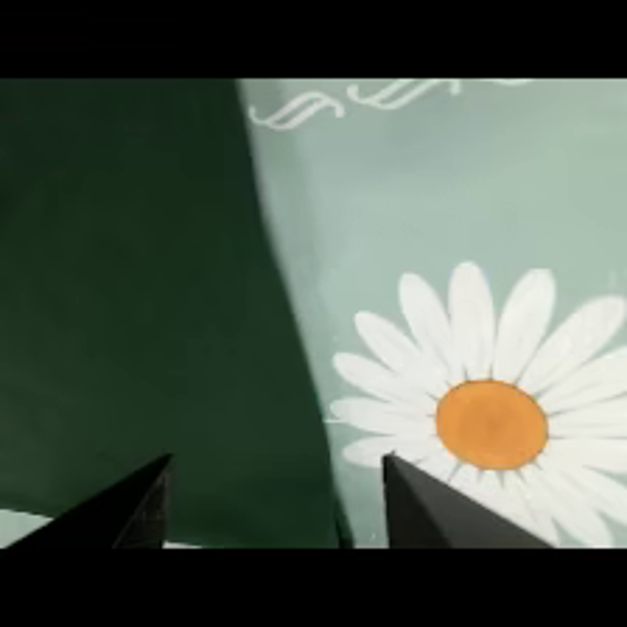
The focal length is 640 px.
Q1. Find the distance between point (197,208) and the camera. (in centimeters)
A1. 25.4 centimeters.

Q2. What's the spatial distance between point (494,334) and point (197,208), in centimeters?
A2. roughly 12.3 centimeters

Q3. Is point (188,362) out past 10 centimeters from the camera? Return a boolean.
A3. True

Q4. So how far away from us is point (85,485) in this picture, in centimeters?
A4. That's 37.2 centimeters.

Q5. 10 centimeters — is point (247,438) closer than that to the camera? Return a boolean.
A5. False

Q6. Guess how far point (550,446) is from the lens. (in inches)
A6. Maybe 9.6 inches.

